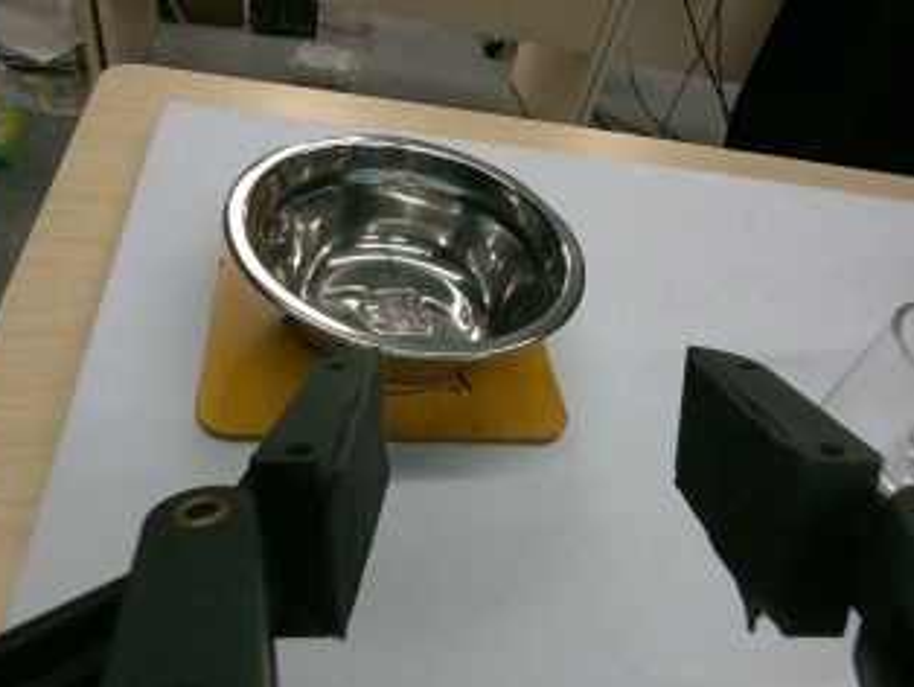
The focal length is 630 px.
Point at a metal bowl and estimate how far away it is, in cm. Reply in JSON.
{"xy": [408, 251], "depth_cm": 29.2}
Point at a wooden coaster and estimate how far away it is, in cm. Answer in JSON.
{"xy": [257, 353], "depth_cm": 24.3}
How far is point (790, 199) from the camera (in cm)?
47.1
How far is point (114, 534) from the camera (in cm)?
18.6
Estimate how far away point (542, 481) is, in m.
0.237
